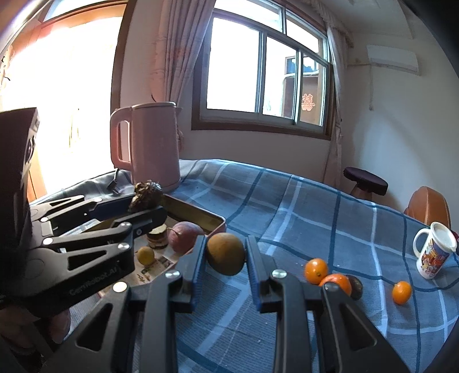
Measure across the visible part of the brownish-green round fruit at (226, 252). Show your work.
Actual span ≈ 2.8 cm
Edges: (226, 232), (226, 275)
Span in the image = 275 − 232 = 43 px
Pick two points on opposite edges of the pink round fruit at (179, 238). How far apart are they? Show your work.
Actual span ≈ 4.8 cm
Edges: (170, 247), (196, 224)
Span in the image = √((196 − 170)² + (247 − 224)²) = 35 px
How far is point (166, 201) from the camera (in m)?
0.326
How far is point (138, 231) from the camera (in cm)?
12.3
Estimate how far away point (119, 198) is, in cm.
15.2
